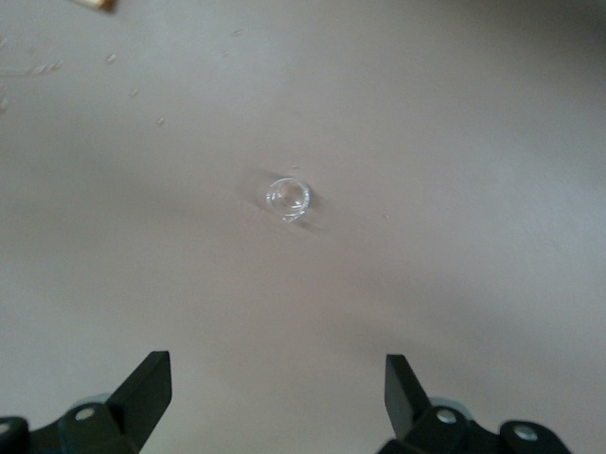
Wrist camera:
Question: How far is the point at (x=540, y=433) from me, looking through this camera?
Answer: Roughly 9.4 centimeters from the viewpoint.

Question: Range to the point at (x=160, y=356)?
Answer: It's 14.3 centimeters away.

Question: how about the point at (x=397, y=215), is it farther than 86 centimeters from the camera
Answer: no

Question: Estimate the camera's range to the point at (x=139, y=304).
Answer: About 54.1 centimeters.

Question: Check: the point at (x=417, y=335) nearer than 22 centimeters to camera?
Answer: no

Question: Now find how far the point at (x=540, y=433) is from the point at (x=160, y=356).
Answer: Best guess: 12.7 centimeters.

Question: How far are the point at (x=139, y=304) and the point at (x=324, y=439) from each other?
Answer: Straight line: 34.6 centimeters.

Question: How far does the point at (x=464, y=404) sit from the point at (x=417, y=335)?
Answer: About 12.7 centimeters.

